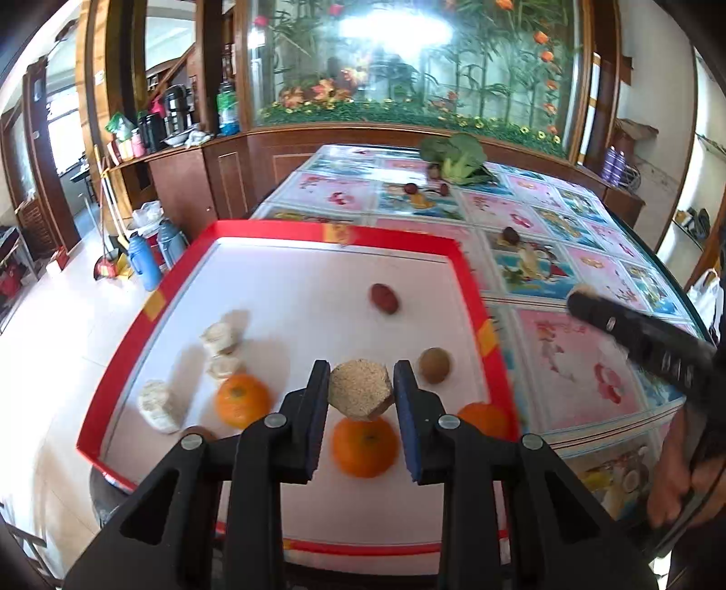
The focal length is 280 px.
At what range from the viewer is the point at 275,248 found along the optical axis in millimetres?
281

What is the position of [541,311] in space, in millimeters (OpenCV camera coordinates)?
(182, 12, 238)

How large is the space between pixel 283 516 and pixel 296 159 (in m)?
1.442

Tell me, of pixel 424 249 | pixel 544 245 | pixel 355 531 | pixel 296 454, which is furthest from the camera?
pixel 544 245

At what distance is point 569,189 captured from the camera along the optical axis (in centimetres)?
53.5

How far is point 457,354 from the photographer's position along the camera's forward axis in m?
0.196

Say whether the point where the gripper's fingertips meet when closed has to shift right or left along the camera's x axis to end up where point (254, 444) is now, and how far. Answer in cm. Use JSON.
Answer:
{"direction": "left", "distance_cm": 2.9}

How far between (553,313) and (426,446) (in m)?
0.244

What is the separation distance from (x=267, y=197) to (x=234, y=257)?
0.548ft

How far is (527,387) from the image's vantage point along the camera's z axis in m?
0.176

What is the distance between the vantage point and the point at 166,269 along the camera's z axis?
4.625 ft

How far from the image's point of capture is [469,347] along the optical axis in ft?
0.658

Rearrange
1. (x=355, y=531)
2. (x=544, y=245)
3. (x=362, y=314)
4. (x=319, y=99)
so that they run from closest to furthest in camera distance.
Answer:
(x=355, y=531)
(x=362, y=314)
(x=544, y=245)
(x=319, y=99)

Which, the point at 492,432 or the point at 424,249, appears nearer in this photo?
the point at 492,432

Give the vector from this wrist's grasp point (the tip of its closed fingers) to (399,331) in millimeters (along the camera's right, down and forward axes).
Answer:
(30, -11, 80)

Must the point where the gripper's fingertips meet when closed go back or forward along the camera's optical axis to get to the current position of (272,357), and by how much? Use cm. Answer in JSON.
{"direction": "forward", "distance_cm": 5.4}

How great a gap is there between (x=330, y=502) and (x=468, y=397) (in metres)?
0.110

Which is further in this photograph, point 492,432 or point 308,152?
point 308,152

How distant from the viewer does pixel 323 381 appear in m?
0.103

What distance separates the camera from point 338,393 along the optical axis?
0.114 metres

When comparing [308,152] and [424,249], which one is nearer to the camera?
[424,249]

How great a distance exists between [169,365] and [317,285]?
142 millimetres

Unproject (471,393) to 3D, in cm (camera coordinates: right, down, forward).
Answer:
(7.5, 6.4, 17.1)

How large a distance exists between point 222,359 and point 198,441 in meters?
0.106

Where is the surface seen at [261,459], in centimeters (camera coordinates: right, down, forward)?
(-2.6, 4.2, 6.1)

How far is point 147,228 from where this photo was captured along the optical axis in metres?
1.273

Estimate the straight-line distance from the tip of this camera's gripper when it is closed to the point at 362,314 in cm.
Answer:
9.3
